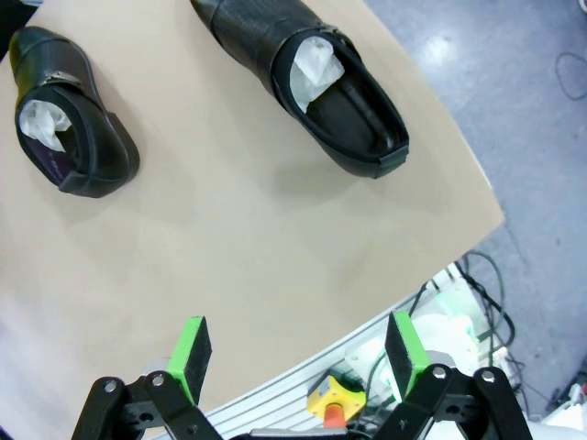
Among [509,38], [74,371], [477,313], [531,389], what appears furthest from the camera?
[531,389]

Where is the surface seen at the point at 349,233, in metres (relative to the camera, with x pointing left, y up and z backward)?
(-0.060, -0.007, -0.350)

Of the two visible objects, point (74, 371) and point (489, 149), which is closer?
point (74, 371)

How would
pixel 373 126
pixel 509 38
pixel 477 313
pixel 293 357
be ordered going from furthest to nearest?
pixel 509 38, pixel 477 313, pixel 293 357, pixel 373 126

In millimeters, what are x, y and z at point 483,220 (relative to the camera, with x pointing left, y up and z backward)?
(-219, 7, -341)

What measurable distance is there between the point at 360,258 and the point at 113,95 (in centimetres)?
33.0

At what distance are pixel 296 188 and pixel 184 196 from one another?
0.119 meters

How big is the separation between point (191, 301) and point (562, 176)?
62.71 inches

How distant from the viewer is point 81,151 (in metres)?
0.248

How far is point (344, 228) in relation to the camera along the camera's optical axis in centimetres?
34.9

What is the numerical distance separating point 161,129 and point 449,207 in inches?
12.61

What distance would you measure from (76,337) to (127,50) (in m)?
0.399

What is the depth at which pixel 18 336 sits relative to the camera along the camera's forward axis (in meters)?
0.419

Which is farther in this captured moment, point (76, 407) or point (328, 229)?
point (76, 407)

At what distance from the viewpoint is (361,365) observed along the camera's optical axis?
537 millimetres

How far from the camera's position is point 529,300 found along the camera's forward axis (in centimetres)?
132.0

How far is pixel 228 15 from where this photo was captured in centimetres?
25.0

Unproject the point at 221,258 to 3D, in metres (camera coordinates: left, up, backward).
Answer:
(0.078, -0.034, -0.362)

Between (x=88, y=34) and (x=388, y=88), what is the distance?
0.347m

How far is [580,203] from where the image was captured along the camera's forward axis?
46.59 inches

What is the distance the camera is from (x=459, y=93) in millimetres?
1110

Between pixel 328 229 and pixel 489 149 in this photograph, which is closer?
pixel 328 229

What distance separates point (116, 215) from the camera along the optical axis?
0.352 metres
